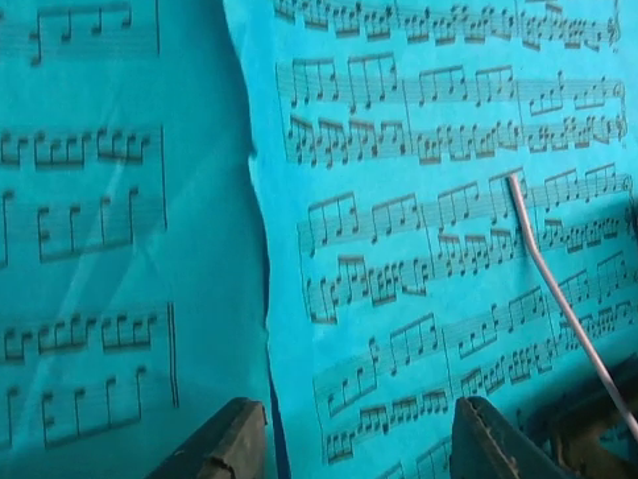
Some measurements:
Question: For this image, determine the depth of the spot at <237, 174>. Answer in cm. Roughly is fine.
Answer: 13

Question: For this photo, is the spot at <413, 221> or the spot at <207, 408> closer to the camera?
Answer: spot at <207, 408>

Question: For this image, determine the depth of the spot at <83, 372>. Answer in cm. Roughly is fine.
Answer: 12

